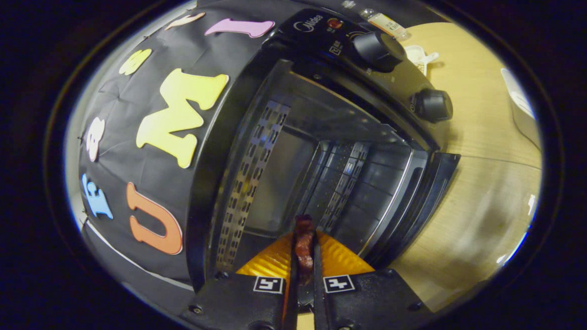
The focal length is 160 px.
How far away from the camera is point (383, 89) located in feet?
0.288

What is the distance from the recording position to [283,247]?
0.346 ft

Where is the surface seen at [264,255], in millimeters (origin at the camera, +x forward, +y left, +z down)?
(91, 21, 70)

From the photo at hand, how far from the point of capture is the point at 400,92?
90 millimetres

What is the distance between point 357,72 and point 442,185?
131mm

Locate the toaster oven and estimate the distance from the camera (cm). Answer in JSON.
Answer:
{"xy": [331, 152], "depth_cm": 25.8}

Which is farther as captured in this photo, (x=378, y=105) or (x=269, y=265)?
(x=378, y=105)

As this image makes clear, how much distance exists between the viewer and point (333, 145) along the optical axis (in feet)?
0.847

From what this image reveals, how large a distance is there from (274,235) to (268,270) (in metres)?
0.235

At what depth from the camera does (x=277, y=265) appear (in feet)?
0.259

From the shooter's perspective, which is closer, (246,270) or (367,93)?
(246,270)

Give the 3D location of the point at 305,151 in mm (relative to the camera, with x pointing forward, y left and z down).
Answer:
(291, -21, -29)

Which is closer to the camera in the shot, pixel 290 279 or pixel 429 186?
pixel 290 279

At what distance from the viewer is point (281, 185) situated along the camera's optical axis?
28.9cm

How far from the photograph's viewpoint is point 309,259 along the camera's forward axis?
8.8 centimetres

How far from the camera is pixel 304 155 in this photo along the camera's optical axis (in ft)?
0.958

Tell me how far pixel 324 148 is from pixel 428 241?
0.758 ft

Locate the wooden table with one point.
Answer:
[480,152]

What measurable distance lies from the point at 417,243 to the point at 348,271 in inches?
4.24
